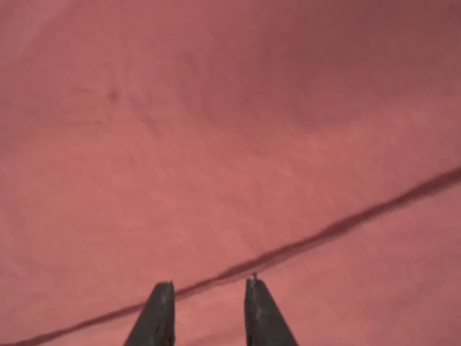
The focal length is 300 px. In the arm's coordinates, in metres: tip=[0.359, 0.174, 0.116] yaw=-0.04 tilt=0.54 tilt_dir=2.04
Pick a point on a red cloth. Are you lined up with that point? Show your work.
Red cloth: pixel (257, 89)
Where the gripper would land: (252, 216)
Offset right in the picture: about 0.003 m
Offset up in the picture: about 0.074 m
Picture right, in the arm's axes = (cos(yaw), sin(yaw)) = (cos(-0.04), sin(-0.04)) = (0.999, -0.040)
Picture up, in the arm's axes = (-sin(yaw), cos(yaw)) = (0.040, 0.999)
Move = offset right * picture right + offset up * picture up = 0.003 * (0.999, -0.040) + 0.074 * (0.040, 0.999) = (0.006, 0.074) m
Target = tip + move = (0.359, 0.174) + (0.006, 0.074) = (0.365, 0.248) m
Distance to move = sqrt(0.006^2 + 0.074^2) = 0.074 m
Lined up (within 0.02 m)? 0.074 >= 0.02, so no
